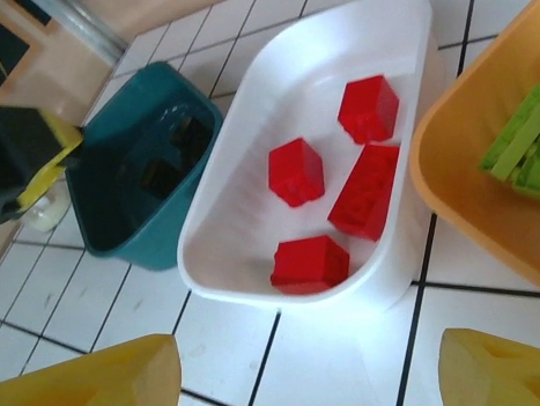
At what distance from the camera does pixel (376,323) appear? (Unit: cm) 27.8
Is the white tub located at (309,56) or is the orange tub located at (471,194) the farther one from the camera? white tub
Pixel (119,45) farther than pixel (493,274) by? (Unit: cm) 59.4
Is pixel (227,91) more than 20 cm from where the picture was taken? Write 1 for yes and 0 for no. 1
